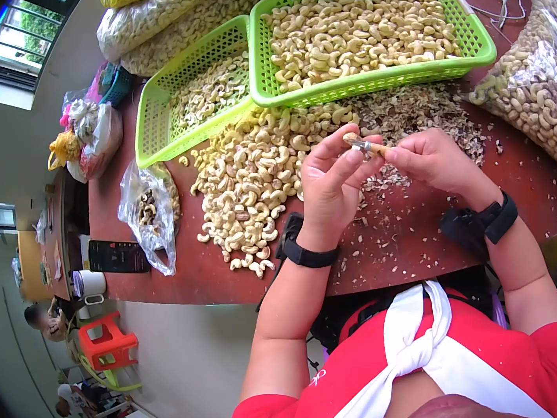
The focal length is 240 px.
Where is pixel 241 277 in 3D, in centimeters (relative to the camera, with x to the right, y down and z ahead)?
(-6.7, 11.6, 40.5)

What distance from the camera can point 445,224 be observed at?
0.240 metres

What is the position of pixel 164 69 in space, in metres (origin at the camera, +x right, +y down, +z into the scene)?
(-0.286, -0.322, 0.460)

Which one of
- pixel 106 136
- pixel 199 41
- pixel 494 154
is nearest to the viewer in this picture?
pixel 494 154

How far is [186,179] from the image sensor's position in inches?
19.02

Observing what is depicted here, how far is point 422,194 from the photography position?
0.935ft

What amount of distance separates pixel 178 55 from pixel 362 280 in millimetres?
578

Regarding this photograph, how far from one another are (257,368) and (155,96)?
1.966 ft

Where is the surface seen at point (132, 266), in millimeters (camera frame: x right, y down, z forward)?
(-356, 134, 493)

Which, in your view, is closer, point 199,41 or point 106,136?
point 199,41

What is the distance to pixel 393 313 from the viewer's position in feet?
0.823

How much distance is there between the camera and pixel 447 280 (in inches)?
12.42

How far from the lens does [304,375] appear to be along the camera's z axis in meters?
0.245

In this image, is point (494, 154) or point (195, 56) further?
point (195, 56)

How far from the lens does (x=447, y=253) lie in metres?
0.264

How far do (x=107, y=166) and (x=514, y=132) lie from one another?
1040 mm

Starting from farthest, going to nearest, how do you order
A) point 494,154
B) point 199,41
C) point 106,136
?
point 106,136
point 199,41
point 494,154

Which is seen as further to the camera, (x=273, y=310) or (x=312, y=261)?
(x=273, y=310)

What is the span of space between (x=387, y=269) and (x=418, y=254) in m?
0.048

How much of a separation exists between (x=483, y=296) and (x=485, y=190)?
25.6cm

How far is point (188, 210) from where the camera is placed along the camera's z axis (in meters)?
0.472

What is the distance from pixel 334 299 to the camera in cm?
40.1

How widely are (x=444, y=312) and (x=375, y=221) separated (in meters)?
0.159
